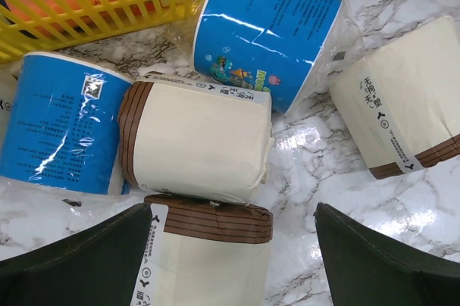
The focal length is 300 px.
Question: Of the two upright gridlines in a rule-of-thirds overlay, which one, left or right, is more distant from the yellow basket located at (44,19)?
Answer: right

Question: Suppose a robot drags the yellow basket located at (44,19) a little to the right. Relative to the image, is that toward the centre or away from the centre?
Answer: toward the centre

